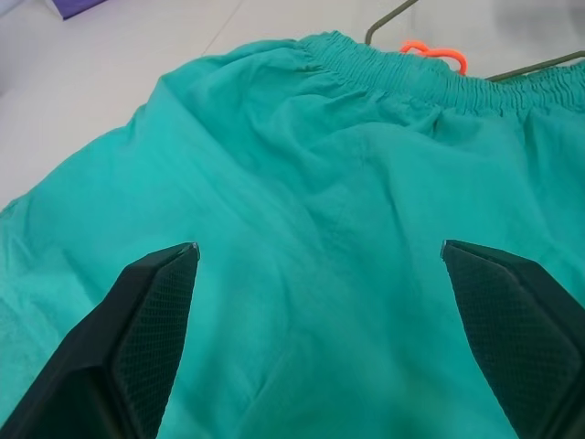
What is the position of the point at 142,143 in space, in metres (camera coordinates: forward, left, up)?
(0.225, 0.093, 0.050)

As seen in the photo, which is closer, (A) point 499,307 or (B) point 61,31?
(A) point 499,307

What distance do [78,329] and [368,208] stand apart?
134 millimetres

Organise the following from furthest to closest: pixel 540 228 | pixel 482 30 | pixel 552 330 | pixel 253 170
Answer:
pixel 482 30
pixel 253 170
pixel 540 228
pixel 552 330

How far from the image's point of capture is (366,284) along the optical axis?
0.155 meters

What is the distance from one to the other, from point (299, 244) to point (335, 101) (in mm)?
104

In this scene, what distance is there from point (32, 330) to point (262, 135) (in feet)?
0.509

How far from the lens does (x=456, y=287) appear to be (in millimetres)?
99

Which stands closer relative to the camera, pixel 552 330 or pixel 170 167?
pixel 552 330

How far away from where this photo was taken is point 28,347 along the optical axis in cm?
16.7

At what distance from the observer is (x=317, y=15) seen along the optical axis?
1.194ft

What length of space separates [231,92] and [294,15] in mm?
200

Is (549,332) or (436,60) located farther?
(436,60)

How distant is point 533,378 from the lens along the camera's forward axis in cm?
6.7

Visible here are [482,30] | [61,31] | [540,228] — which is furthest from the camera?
[61,31]

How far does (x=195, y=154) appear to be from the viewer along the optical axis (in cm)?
21.0

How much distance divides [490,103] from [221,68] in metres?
0.170

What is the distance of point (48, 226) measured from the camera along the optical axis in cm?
21.2

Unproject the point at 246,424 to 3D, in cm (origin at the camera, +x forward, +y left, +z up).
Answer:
(13.2, 1.6, -7.4)

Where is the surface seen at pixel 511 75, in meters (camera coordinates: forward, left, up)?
(0.250, -0.155, 0.104)

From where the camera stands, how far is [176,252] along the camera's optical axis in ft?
0.304

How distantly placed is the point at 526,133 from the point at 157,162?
0.683 ft

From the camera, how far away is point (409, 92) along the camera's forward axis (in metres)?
0.223
